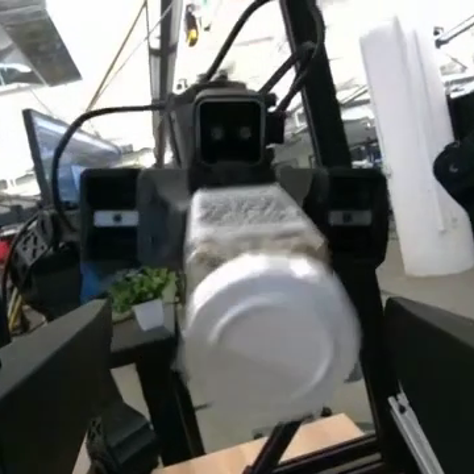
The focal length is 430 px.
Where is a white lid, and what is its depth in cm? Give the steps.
Location: (273, 324)
Edges: (184, 337), (358, 337)
Apparent size = 358 − 184 = 174 px
True size ≈ 4.2 cm
Depth = focal length × true size / apparent size = 430 × 4.2 / 174 = 10.4 cm
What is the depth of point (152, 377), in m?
1.019
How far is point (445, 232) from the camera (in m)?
3.901
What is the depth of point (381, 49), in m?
3.685
